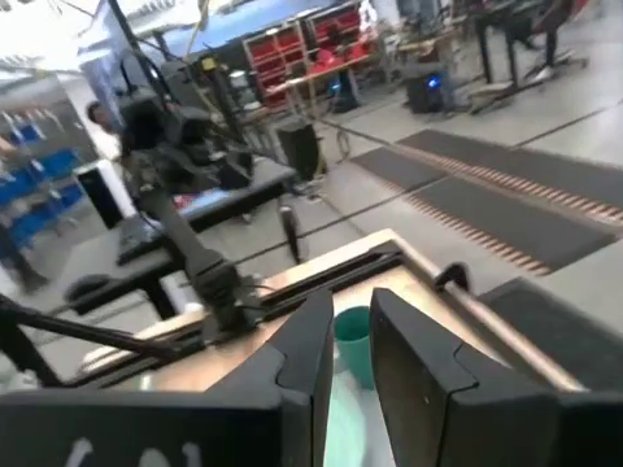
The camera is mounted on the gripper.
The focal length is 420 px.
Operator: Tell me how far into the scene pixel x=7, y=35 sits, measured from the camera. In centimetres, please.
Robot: 435 centimetres
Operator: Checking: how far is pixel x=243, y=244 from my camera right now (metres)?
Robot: 3.72 metres
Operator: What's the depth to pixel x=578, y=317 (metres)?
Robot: 1.00 metres
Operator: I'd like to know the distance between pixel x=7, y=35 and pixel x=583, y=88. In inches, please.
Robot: 241 inches
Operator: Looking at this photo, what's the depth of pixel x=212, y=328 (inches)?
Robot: 33 inches
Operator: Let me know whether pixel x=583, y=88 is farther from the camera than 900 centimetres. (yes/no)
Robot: no
